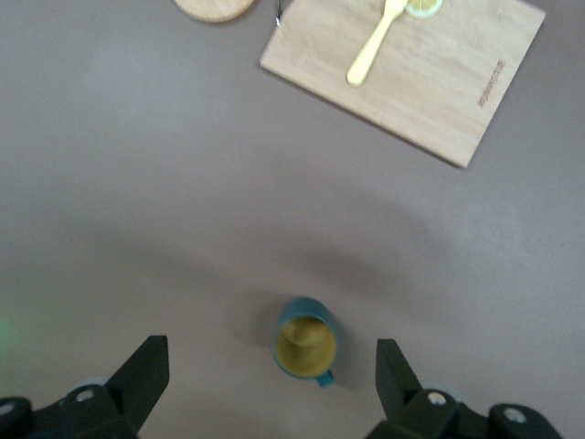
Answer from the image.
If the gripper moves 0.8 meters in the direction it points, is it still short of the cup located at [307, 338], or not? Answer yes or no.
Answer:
No.
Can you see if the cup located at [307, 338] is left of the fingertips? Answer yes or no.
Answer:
No.
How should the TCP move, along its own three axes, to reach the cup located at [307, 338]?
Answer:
Right 0.028 meters, down 0.141 meters and forward 0.351 meters.
